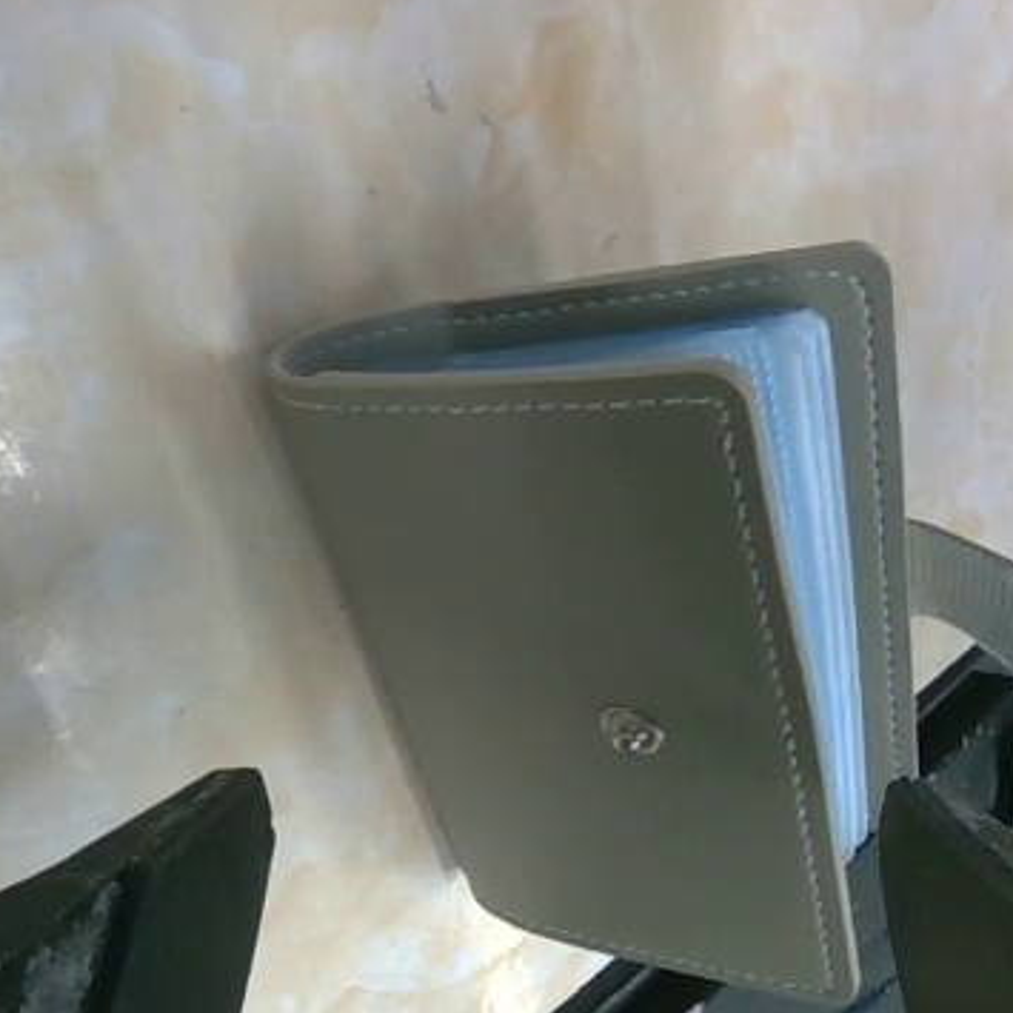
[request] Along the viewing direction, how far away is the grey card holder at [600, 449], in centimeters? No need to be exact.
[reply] 14 cm
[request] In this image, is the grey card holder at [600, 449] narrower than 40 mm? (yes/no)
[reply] no
